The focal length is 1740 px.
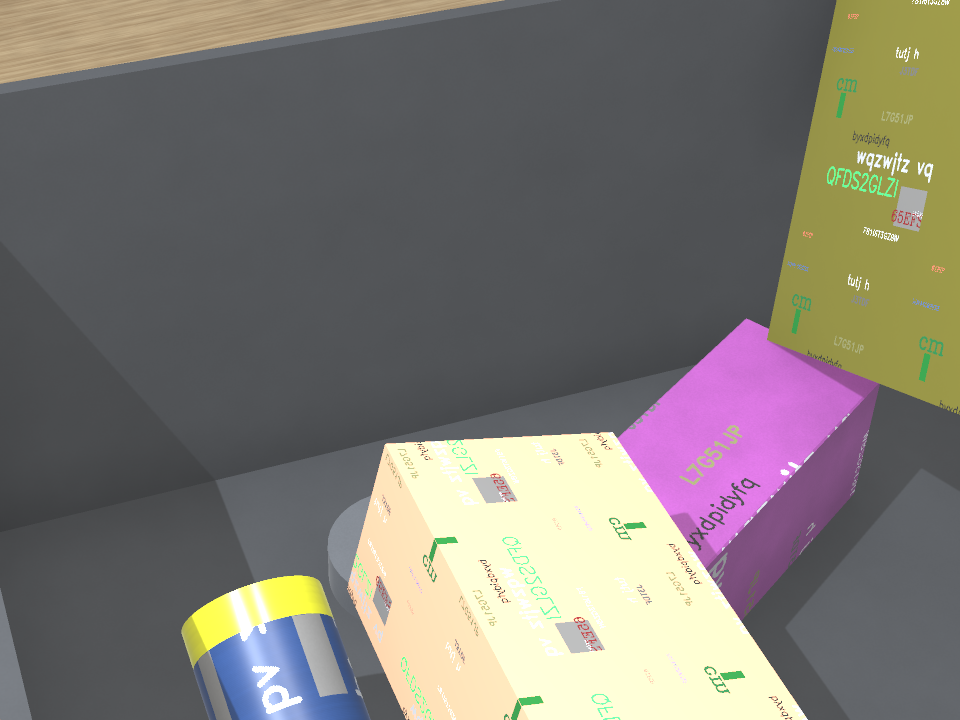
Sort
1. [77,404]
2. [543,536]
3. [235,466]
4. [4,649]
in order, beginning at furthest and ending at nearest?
[235,466] > [77,404] > [543,536] > [4,649]

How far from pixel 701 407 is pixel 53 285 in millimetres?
272

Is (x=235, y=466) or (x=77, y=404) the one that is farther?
(x=235, y=466)

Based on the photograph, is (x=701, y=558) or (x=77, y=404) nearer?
(x=701, y=558)

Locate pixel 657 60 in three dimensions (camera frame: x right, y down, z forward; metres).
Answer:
(0.075, -0.127, 0.736)

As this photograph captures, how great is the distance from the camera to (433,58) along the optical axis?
0.693 meters

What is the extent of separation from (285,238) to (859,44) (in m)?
0.253

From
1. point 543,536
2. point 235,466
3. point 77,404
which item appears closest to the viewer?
point 543,536

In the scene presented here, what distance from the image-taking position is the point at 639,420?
72.8cm

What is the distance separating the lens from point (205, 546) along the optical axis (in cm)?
76.0

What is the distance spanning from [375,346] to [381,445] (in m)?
0.058

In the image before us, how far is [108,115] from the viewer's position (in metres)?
0.654

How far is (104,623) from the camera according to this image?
2.379 feet

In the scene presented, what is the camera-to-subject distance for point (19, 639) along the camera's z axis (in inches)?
28.24

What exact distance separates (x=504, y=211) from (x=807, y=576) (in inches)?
8.13

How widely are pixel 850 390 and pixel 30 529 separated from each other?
14.28 inches

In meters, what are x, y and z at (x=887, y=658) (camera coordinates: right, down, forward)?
(0.170, 0.124, 0.723)

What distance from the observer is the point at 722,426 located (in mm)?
726

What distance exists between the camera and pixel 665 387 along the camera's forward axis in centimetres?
85.0

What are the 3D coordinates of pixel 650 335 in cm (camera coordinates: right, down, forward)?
(8.2, -1.2, 83.9)

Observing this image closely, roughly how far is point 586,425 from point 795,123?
6.73 inches

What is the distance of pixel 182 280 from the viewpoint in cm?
71.5

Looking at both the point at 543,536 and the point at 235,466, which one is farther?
the point at 235,466
